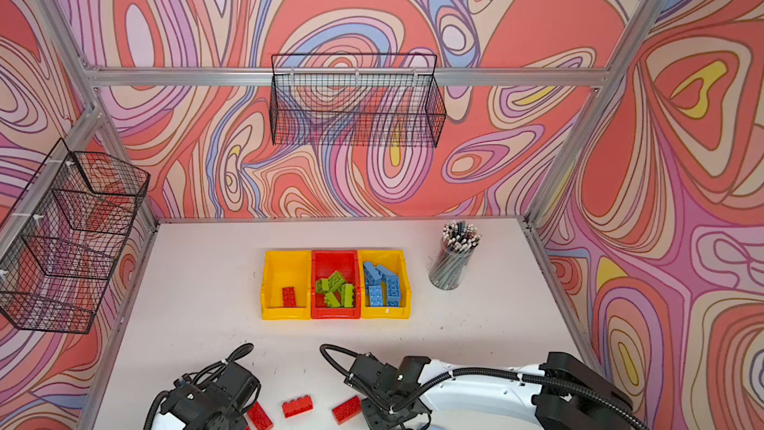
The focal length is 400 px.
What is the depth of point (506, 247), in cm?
119.8
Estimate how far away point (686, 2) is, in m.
0.758
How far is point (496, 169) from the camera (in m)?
1.166
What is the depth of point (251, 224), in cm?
127.7
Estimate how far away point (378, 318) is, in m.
1.004
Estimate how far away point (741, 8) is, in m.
0.651
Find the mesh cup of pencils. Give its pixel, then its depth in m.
(460, 237), 0.953 m
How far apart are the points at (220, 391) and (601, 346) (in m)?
0.917
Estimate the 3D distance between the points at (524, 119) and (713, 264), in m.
0.534
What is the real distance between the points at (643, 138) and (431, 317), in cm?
60.0
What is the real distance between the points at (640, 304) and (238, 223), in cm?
105.7
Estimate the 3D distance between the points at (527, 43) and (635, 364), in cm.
74.9
